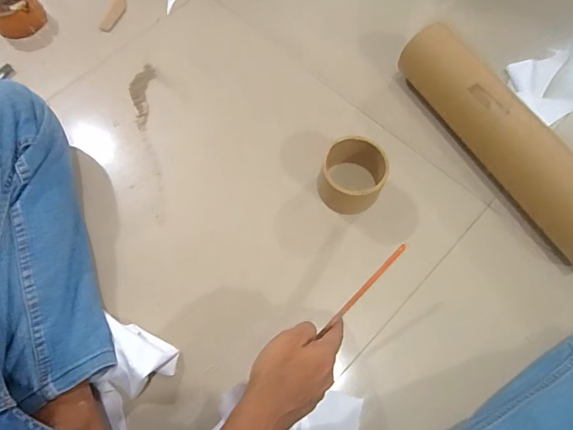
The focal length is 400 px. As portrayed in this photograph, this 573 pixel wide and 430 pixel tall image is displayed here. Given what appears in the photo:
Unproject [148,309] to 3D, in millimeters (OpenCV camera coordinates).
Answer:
(-175, 120, 512)

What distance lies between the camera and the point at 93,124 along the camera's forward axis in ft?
2.044

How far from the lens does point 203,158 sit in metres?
0.595

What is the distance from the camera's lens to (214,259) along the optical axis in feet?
1.744

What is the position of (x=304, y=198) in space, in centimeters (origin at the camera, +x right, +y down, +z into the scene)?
(2.5, -2.3, 55.8)

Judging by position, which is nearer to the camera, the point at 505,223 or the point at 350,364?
the point at 350,364

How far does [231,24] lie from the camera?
2.240 ft

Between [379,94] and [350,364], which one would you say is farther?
[379,94]

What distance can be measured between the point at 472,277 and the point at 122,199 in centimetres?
48.9

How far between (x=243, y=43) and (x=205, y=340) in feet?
1.526

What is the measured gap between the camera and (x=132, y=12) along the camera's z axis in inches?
28.06

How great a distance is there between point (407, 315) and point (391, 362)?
0.202 ft

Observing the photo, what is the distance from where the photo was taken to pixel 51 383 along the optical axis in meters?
0.422

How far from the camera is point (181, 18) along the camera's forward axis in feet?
2.310

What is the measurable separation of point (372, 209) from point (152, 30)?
19.04 inches

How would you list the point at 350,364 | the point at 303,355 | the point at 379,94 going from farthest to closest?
the point at 379,94, the point at 350,364, the point at 303,355

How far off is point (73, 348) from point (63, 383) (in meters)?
0.037

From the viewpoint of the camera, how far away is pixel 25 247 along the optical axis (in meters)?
0.451

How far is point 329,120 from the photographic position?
60.0 centimetres

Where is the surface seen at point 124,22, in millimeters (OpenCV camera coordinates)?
(-279, -333, 707)

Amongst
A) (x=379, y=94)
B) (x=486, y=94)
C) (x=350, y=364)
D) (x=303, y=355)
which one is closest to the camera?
(x=303, y=355)

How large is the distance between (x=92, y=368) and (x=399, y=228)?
407mm
